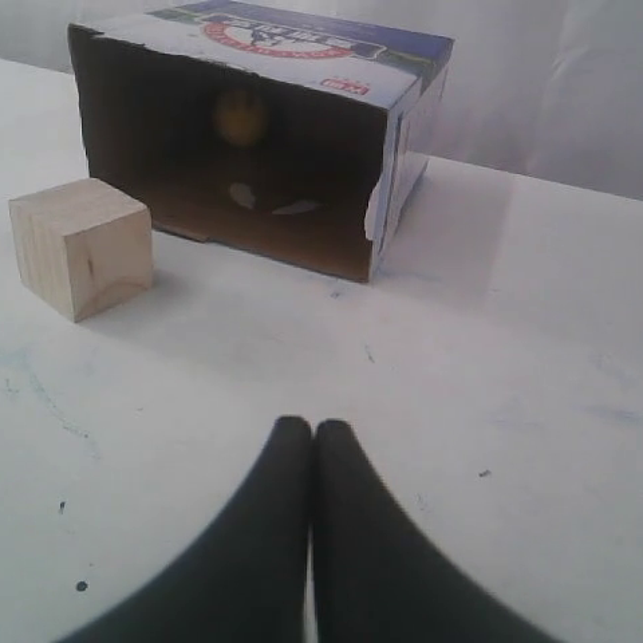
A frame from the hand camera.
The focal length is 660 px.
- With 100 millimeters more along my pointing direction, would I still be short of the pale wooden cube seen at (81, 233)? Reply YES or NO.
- YES.
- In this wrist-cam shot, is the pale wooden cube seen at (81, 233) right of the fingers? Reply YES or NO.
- NO.
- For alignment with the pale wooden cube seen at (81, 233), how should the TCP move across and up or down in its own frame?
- 132 millimeters left, then 31 millimeters down.
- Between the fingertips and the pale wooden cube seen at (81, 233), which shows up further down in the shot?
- The fingertips.
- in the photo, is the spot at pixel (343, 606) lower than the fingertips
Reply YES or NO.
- YES.
